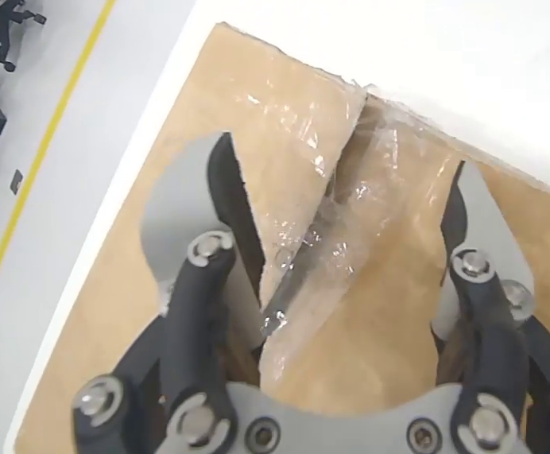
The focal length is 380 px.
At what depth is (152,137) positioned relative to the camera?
1.680 ft

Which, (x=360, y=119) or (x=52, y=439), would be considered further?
(x=52, y=439)

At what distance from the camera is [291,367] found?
15.9cm

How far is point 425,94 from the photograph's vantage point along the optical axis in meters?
0.29

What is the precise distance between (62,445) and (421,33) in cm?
38.5

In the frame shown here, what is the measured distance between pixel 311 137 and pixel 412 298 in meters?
0.07

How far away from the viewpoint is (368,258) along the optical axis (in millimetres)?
140

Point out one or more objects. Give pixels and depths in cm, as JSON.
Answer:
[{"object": "loose tape", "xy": [343, 207], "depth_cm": 14.7}]

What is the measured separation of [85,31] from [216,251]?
2.52 m

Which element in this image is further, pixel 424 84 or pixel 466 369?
pixel 424 84

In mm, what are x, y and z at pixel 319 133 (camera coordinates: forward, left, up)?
(154, -18, 38)

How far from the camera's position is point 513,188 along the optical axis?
0.10 m

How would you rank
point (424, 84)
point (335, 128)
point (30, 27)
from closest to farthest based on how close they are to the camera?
point (335, 128) < point (424, 84) < point (30, 27)

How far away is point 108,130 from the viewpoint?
181.8cm

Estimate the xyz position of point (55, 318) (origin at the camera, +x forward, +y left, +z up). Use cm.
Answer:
(61.1, 30.8, -12.7)

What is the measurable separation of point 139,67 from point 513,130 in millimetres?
1814

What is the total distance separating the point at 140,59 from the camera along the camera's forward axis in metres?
1.75

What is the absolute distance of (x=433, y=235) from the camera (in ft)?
0.40
